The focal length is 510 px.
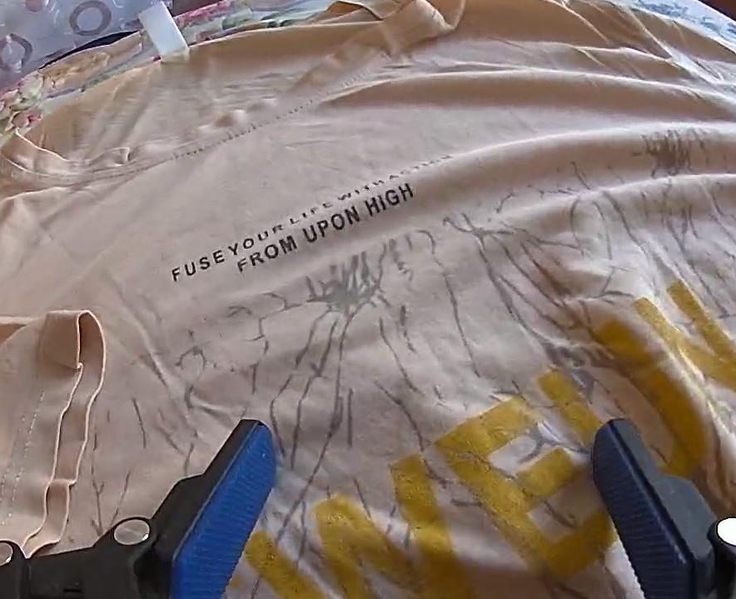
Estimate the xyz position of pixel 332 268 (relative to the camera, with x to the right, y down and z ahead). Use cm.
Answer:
(-1.1, -1.0, 16.3)

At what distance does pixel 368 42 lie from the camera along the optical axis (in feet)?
0.789

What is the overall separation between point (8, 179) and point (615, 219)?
277 mm

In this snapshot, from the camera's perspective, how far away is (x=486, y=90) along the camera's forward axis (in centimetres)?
21.3

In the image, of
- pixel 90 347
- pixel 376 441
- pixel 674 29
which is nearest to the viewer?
pixel 376 441

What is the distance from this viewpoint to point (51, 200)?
0.673 feet

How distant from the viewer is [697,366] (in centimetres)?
12.8

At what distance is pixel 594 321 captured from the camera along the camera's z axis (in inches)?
5.53

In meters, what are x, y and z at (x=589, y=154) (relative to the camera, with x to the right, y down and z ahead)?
(0.086, -0.058, 0.184)

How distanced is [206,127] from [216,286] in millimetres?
99

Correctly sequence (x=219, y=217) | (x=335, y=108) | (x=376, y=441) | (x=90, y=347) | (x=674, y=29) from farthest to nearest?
(x=674, y=29), (x=335, y=108), (x=219, y=217), (x=90, y=347), (x=376, y=441)

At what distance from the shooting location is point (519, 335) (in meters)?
0.142

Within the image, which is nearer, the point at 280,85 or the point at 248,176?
the point at 248,176

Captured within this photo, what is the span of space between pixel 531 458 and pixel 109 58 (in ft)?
4.007

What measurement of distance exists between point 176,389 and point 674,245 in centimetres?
17.0

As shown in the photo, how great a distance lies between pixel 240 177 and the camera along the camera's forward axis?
0.640ft

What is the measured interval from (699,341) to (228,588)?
0.493ft

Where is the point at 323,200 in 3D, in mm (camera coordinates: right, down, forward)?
(-16, -35, 182)

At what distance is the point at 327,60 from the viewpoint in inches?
9.35

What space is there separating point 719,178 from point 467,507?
0.166 metres

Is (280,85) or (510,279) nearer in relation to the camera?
(510,279)

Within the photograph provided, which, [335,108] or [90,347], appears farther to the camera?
[335,108]

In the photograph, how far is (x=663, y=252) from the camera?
0.155m
